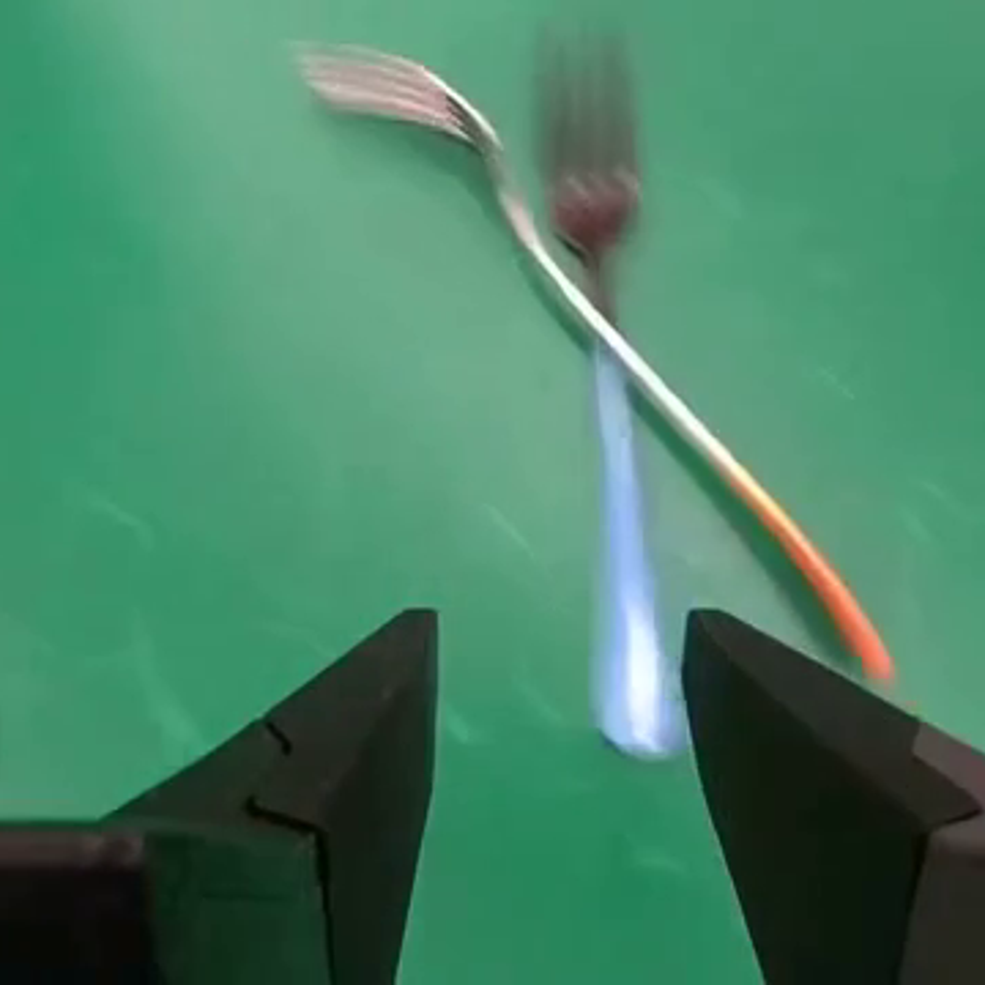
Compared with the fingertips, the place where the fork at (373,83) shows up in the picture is higher.
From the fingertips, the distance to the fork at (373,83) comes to 189 millimetres.
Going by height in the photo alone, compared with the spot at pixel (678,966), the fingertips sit higher.
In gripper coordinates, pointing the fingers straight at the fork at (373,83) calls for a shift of 41 millimetres to the left and 77 millimetres up.
